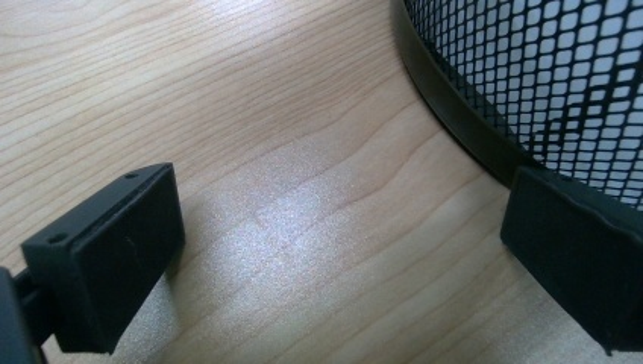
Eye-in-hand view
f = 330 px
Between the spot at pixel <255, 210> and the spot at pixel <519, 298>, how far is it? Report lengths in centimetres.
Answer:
About 10.2 centimetres.
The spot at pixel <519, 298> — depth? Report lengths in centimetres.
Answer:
Estimated at 11.7 centimetres.
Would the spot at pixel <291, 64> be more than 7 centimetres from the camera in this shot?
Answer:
yes
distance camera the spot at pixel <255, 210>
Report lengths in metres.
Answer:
Somewhere near 0.127 metres.
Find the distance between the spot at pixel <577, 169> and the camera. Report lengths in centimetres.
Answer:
I'd estimate 10.8 centimetres.
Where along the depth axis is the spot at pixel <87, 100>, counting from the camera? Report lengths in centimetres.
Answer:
Its depth is about 14.1 centimetres.
